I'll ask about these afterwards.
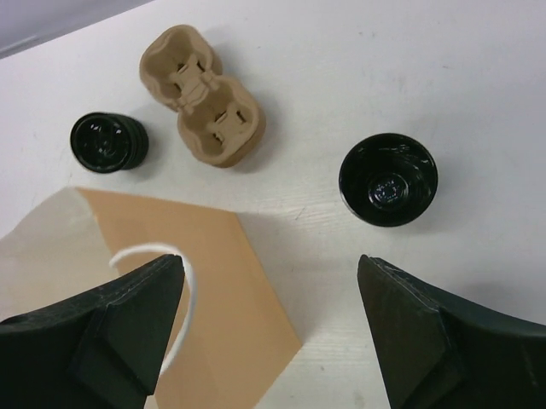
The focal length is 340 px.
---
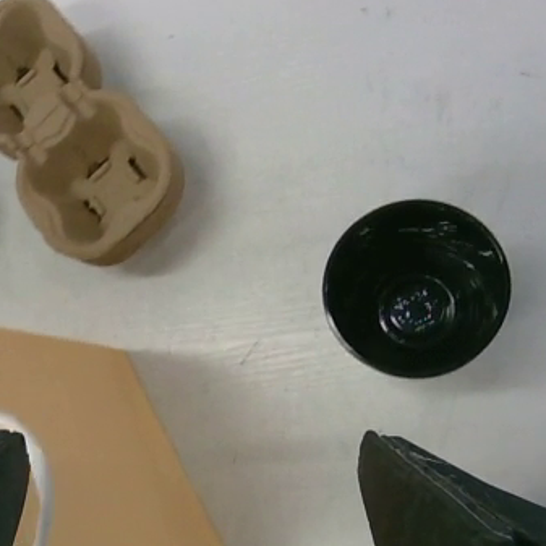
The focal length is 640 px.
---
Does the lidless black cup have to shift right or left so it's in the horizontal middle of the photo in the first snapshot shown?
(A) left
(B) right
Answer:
A
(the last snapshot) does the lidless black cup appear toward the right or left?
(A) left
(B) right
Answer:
B
